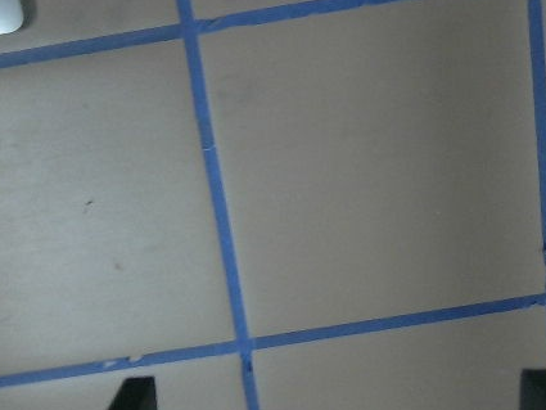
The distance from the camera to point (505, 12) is 362 millimeters.
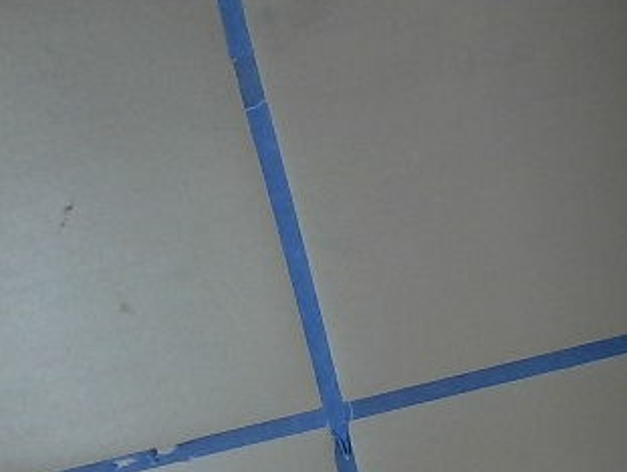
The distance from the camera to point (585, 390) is 460 millimeters.
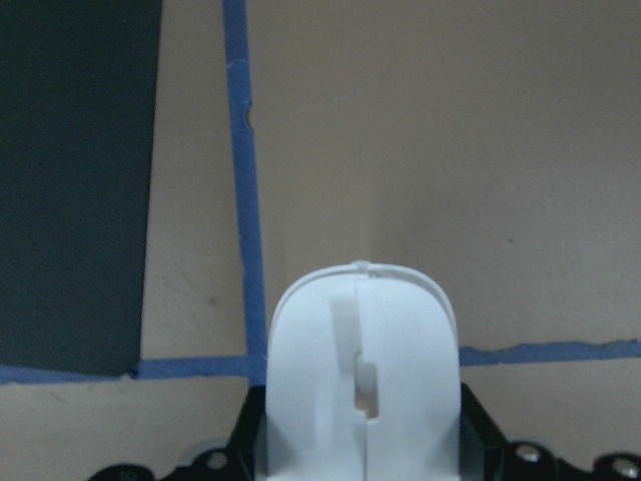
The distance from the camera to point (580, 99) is 208 millimeters.
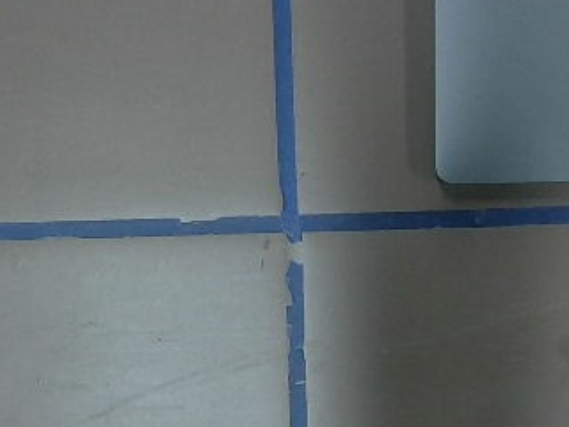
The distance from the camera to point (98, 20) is 466 millimeters.
